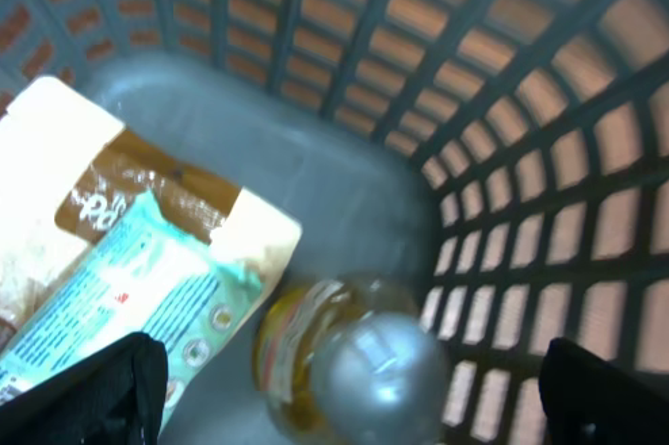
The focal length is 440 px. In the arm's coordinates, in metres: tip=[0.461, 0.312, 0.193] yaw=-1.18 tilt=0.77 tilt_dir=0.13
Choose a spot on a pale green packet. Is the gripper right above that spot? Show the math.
Pale green packet: pixel (149, 284)
Spot straight below the gripper: (340, 357)
Gap right in the picture: about -0.062 m
Gap up in the picture: about 0.025 m
Picture right, in the arm's axes = (cos(yaw), sin(yaw)) = (cos(-1.18), sin(-1.18)) = (0.381, -0.925)
Picture up, in the arm's axes = (-sin(yaw), cos(yaw)) = (0.925, 0.381)
Move = gap right * picture right + gap up * picture up = -0.062 * (0.381, -0.925) + 0.025 * (0.925, 0.381) = (0.000, 0.067) m
Target = tip + move = (0.461, 0.312) + (0.000, 0.067) = (0.461, 0.379) m
Distance to move = sqrt(0.000^2 + 0.067^2) = 0.067 m
Lined up (within 0.02 m)? 0.067 >= 0.02, so no
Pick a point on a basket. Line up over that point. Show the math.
Basket: pixel (499, 115)
Spot straight below the gripper: (340, 357)
Gap right in the picture: about 0.093 m
Gap up in the picture: about 0.105 m
Picture right, in the arm's axes = (cos(yaw), sin(yaw)) = (cos(-1.18), sin(-1.18)) = (0.381, -0.925)
Picture up, in the arm's axes = (-sin(yaw), cos(yaw)) = (0.925, 0.381)
Move = gap right * picture right + gap up * picture up = 0.093 * (0.381, -0.925) + 0.105 * (0.925, 0.381) = (0.133, -0.046) m
Target = tip + move = (0.461, 0.312) + (0.133, -0.046) = (0.594, 0.266) m
Distance to move = sqrt(0.133^2 + (-0.046)^2) = 0.141 m
Lined up already (within 0.02 m)? 0.141 >= 0.02, so no
